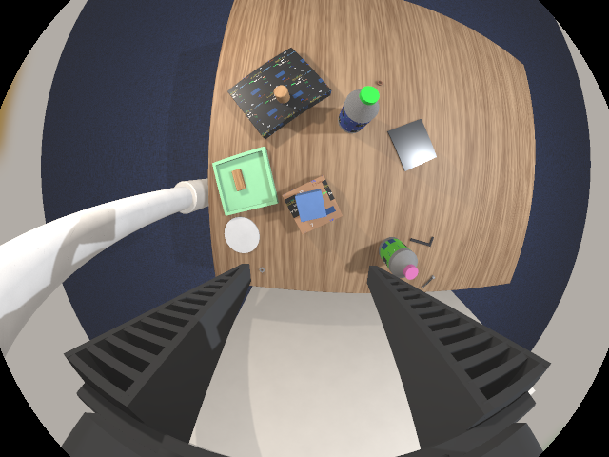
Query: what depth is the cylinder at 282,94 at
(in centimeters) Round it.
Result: About 35 cm.
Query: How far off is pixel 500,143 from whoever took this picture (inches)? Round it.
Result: About 16 in.
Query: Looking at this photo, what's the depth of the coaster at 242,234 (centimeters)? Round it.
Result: About 52 cm.
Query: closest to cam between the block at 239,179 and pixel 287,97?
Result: Pixel 287,97.
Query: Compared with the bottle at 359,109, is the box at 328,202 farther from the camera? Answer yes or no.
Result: Yes.
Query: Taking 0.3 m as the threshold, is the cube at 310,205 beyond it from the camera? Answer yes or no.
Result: Yes.
